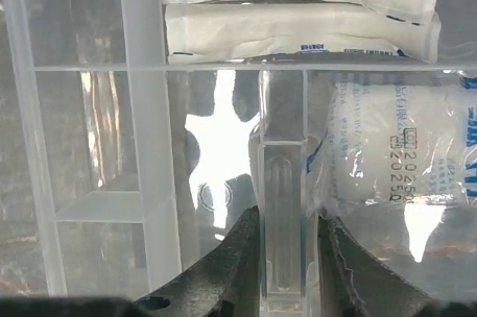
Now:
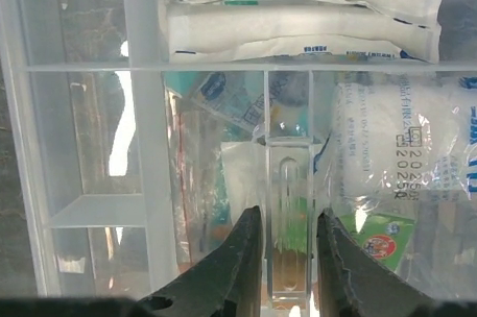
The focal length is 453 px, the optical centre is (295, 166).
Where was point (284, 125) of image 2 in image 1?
moved
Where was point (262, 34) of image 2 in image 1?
moved
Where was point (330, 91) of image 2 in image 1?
moved
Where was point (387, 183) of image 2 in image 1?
moved
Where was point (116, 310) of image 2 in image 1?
on the gripper
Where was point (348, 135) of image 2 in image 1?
moved
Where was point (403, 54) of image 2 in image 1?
moved
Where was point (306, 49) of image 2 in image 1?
moved
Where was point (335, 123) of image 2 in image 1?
moved
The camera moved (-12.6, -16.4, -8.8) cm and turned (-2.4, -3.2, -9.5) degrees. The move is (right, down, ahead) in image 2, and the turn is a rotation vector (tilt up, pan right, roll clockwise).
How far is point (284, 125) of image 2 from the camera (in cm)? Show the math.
Same point in image 1: it moved, so can't triangulate
Depth by eye ≈ 14.2 cm
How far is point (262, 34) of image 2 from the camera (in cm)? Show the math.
Same point in image 1: it moved, so can't triangulate
Depth by eye ≈ 13.1 cm
